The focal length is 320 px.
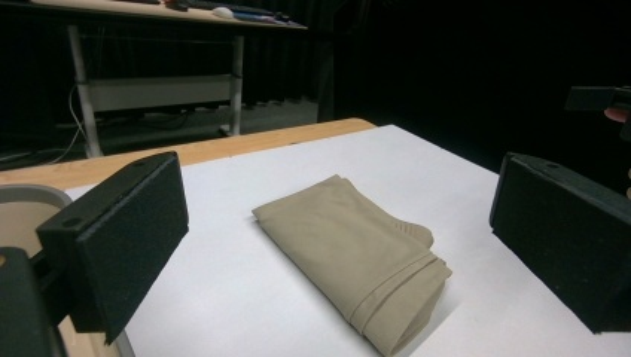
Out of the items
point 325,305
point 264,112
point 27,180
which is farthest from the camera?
point 264,112

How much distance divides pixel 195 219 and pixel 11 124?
6.129 ft

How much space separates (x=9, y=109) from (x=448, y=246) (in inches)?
80.96

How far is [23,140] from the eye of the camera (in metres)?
1.644

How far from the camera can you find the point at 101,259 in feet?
0.184

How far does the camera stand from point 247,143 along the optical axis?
23.01 inches

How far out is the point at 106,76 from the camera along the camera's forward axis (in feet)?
6.226

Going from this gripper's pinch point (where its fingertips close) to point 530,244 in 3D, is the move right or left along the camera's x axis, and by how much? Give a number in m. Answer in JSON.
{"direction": "right", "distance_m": 0.042}

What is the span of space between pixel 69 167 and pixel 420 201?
0.487 metres

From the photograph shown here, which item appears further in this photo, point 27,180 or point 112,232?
point 27,180

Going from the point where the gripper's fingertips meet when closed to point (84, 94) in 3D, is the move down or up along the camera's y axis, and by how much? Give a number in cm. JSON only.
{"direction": "up", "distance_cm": 39.1}

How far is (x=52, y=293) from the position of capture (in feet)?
0.170

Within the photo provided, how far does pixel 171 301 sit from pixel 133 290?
23.1 centimetres

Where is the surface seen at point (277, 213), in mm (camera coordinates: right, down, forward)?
(-42, 38, 356)

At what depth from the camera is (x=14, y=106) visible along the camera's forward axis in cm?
155.4

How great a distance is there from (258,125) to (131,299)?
247.9cm

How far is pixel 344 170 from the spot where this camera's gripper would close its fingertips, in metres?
0.403

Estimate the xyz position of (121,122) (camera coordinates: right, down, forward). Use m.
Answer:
(-1.234, -0.356, 2.037)

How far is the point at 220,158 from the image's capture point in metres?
0.520

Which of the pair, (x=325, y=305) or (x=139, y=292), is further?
(x=325, y=305)

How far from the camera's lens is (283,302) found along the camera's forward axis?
0.282 m

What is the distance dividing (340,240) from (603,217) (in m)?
0.266

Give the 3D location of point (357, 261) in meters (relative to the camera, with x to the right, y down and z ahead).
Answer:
(0.039, 0.075, 0.296)

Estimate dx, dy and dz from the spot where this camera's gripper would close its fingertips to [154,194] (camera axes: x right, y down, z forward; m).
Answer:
(-0.046, 0.001, -0.040)

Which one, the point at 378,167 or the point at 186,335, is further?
the point at 378,167

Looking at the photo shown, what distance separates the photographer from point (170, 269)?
0.292 metres

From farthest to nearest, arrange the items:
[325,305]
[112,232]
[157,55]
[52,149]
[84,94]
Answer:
[157,55], [52,149], [84,94], [325,305], [112,232]
